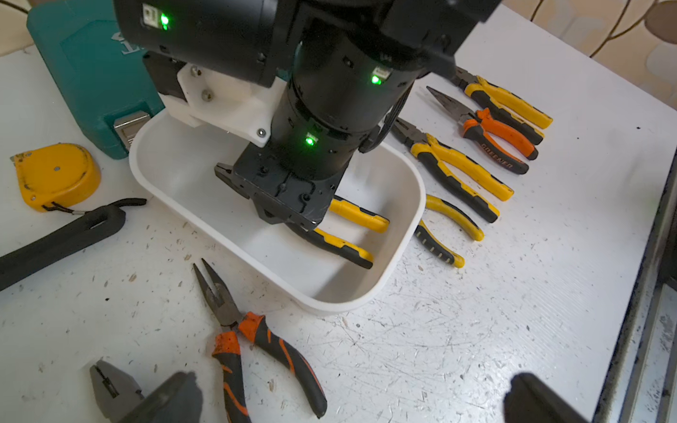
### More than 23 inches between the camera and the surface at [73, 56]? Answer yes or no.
No

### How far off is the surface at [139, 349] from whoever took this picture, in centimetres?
I'd estimate 26.8 centimetres.

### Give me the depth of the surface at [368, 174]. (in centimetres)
Depth: 34.2 centimetres.

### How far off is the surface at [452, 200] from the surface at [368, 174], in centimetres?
Close to 10.9 centimetres.

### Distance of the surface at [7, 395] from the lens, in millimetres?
Maybe 246 millimetres.

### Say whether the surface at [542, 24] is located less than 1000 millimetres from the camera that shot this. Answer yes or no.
Yes

